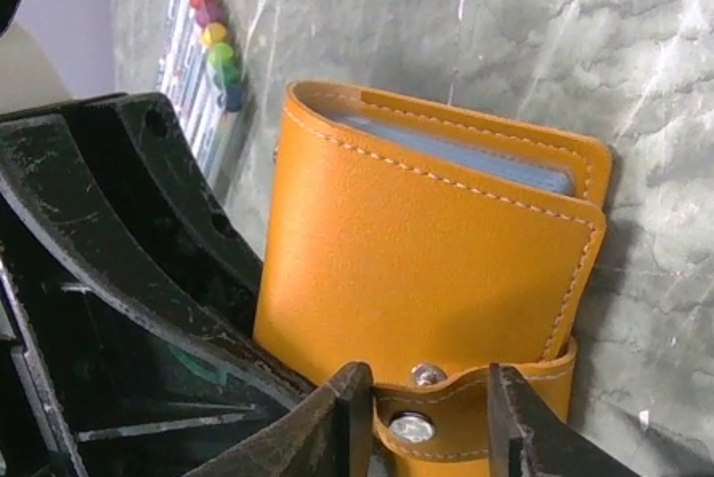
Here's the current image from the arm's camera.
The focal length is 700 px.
1. Robot self-check: advance 50 mm in gripper direction; still short of the orange-tan leather-like folding card holder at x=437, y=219?
No.
2. Does the direction the gripper faces take it within 50 mm of the orange-tan leather-like folding card holder?
Yes.
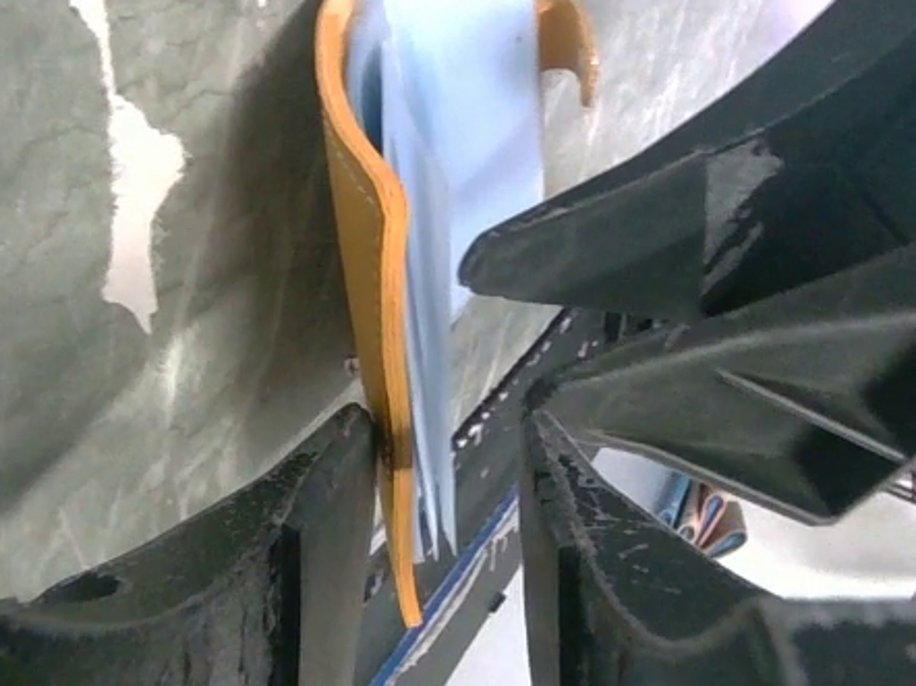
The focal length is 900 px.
3. Robot self-check: advance 60 mm in gripper direction; still short of the card holder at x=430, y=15?
Yes.
4. Does the direction the gripper faces take it within 40 mm of the card holder?
Yes.
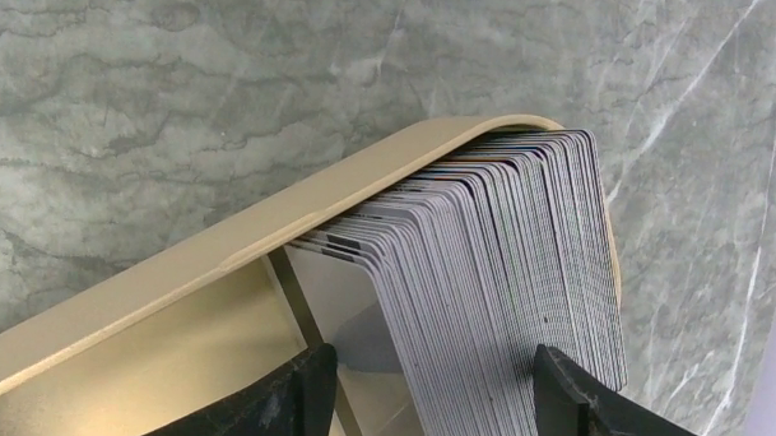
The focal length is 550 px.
5. Does the direction the gripper faces take it within 40 mm of the tan tray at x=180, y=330?
No.
